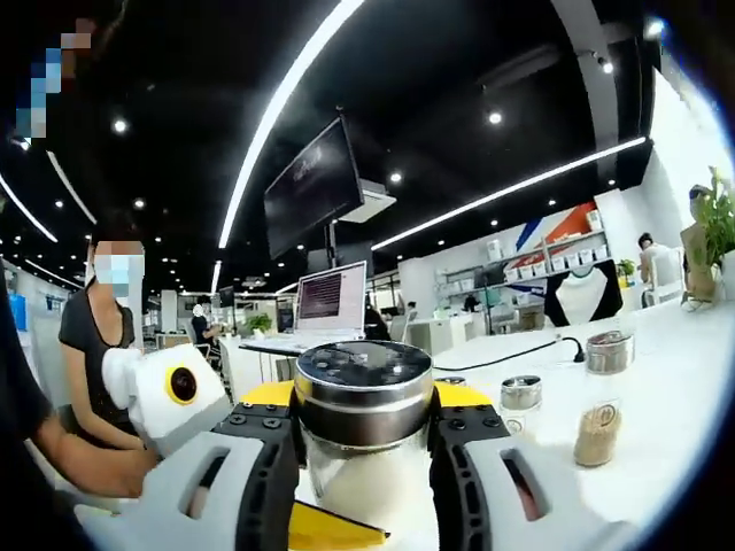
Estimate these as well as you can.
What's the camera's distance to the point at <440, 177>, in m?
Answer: Approx. 3.522m.
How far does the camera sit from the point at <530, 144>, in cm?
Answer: Approx. 252.3cm.
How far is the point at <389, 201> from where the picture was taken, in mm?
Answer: Approx. 3312mm.
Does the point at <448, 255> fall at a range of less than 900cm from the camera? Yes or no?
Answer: Yes.
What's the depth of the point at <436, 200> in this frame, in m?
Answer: Approx. 4.210m.
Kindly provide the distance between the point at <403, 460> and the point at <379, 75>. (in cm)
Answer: Approx. 259.8cm.
